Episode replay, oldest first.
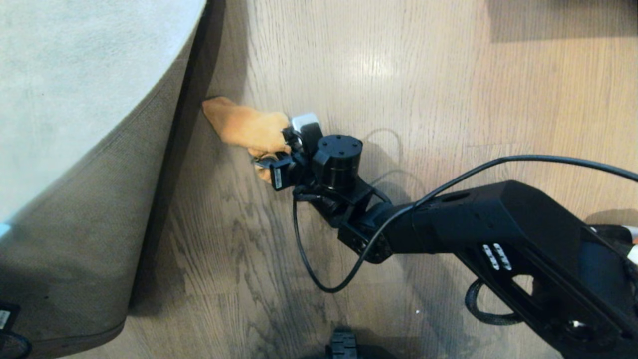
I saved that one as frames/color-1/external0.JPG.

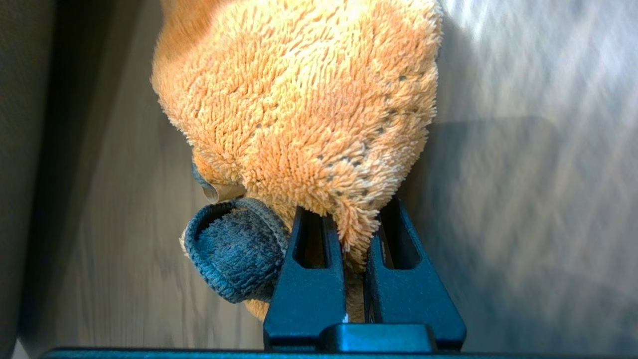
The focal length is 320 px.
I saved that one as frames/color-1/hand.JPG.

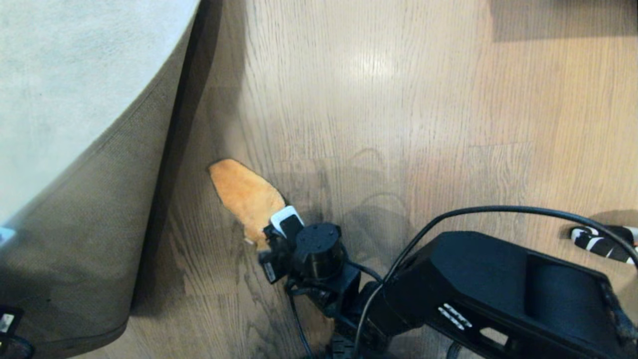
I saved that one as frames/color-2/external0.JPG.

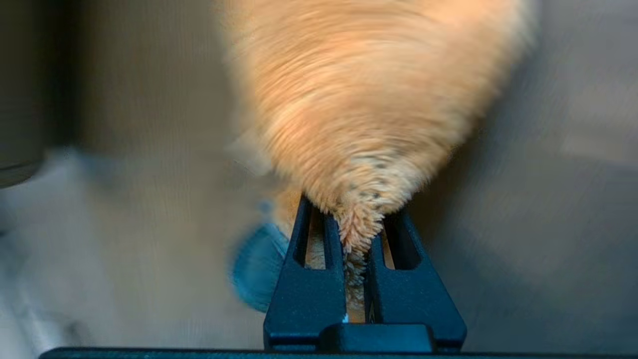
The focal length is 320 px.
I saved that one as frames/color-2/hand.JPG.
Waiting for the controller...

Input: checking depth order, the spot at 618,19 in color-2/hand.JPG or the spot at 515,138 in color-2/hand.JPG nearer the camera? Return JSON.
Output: {"answer": "spot at 618,19 in color-2/hand.JPG"}
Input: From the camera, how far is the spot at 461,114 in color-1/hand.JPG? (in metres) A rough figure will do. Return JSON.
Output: {"answer_m": 0.13}
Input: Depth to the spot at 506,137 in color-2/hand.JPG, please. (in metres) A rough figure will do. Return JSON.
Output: {"answer_m": 0.12}
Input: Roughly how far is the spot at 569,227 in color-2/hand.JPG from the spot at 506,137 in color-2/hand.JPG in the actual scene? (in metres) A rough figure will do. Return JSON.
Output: {"answer_m": 0.04}
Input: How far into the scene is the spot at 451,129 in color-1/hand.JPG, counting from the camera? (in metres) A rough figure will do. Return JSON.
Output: {"answer_m": 0.13}
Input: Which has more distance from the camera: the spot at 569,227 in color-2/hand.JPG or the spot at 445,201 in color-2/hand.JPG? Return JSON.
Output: {"answer": "spot at 445,201 in color-2/hand.JPG"}
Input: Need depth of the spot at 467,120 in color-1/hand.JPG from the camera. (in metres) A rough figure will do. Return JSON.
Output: {"answer_m": 0.13}
